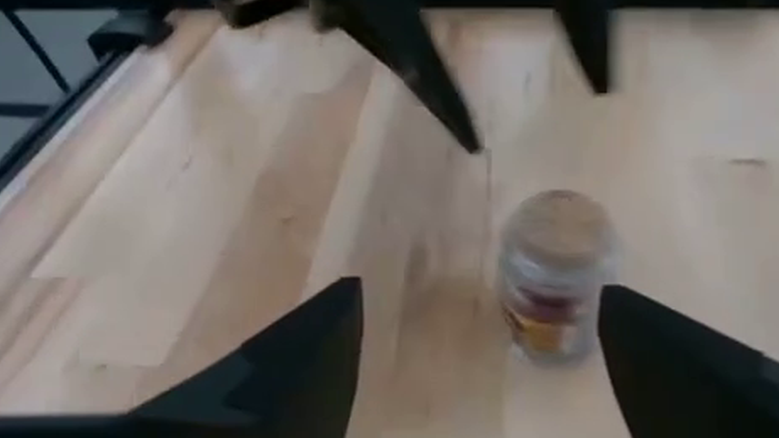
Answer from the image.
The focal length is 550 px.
**Question:** Where does the jar sit, left or right, with respect to the gripper?
**Answer:** right

